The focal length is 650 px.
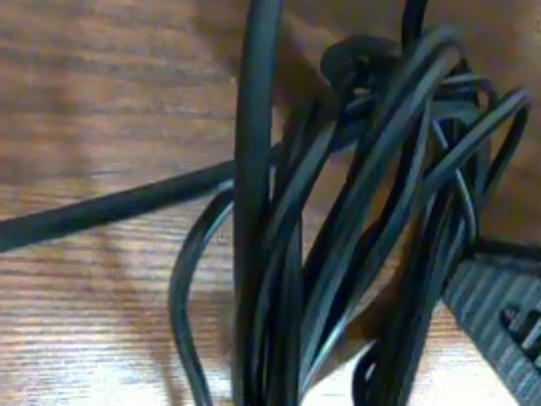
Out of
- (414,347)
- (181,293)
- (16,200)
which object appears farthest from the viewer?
(414,347)

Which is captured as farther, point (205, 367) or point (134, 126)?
point (205, 367)

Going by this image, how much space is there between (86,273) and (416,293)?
0.081 meters

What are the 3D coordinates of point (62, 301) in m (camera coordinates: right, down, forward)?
(-0.040, 0.019, 0.126)

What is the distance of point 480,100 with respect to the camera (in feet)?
0.550

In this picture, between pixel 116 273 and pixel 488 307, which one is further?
pixel 488 307

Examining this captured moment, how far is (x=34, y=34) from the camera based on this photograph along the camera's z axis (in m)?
0.113

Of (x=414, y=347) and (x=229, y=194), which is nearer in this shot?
(x=229, y=194)

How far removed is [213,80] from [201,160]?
0.053 feet

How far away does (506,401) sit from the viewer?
0.210 metres

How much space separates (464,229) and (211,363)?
0.230 feet

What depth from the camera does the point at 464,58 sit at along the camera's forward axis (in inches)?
6.44

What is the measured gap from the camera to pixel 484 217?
182 mm

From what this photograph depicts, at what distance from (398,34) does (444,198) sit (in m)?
0.040

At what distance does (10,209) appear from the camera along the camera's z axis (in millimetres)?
117

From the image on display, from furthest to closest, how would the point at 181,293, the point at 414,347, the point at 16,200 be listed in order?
the point at 414,347 > the point at 181,293 > the point at 16,200

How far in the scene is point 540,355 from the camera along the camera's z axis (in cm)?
14.8

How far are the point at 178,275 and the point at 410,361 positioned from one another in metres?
0.068

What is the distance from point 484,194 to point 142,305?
0.097 m

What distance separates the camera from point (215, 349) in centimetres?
14.6

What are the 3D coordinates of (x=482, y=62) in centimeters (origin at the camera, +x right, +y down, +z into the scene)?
(5.5, -3.6, 16.8)

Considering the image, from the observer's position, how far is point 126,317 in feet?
0.438

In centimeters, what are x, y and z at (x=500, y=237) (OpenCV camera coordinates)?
(6.8, 1.0, 18.8)
